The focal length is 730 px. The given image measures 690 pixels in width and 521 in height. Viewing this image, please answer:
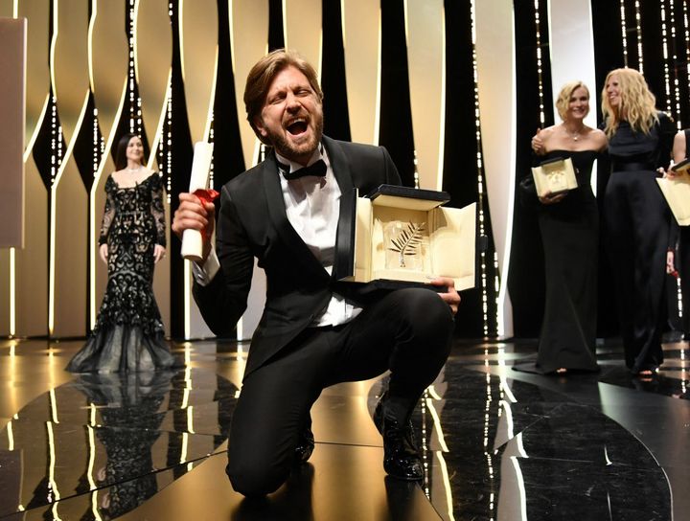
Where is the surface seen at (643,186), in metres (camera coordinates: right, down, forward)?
(1.59, -0.40, 3.89)

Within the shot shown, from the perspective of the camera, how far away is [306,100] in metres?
1.83

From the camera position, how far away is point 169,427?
2.56 m

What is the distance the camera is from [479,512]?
5.08ft

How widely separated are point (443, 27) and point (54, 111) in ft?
13.0

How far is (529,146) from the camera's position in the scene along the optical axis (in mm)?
5875

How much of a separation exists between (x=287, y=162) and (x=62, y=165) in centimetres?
577

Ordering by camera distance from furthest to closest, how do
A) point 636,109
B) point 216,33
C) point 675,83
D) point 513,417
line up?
point 216,33
point 675,83
point 636,109
point 513,417

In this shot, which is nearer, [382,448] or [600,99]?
[382,448]

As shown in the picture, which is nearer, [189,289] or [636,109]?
[636,109]

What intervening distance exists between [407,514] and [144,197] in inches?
141

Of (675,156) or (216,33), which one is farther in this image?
(216,33)

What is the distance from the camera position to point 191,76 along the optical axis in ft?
21.8

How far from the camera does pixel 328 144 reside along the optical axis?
192 centimetres

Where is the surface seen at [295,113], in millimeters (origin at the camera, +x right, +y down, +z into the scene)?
(-123, -365, 1810)

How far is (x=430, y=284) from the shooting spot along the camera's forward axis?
1.78 metres

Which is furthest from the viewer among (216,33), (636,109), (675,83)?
(216,33)

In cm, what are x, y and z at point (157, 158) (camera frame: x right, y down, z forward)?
(-177, -96, 688)

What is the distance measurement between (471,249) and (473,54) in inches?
186

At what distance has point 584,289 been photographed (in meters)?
4.00

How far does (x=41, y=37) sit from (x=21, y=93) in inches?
245

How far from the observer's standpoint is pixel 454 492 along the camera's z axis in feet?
5.53

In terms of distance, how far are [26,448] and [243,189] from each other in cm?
112
